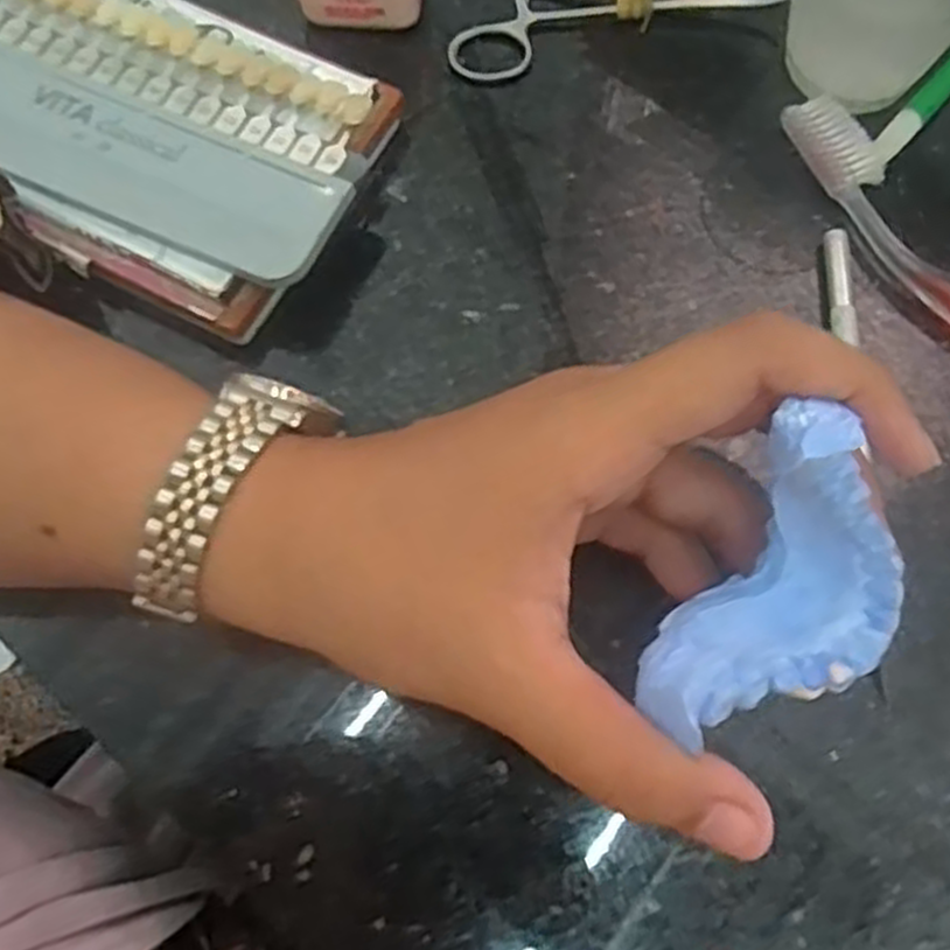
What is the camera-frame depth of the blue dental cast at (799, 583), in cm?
18.3
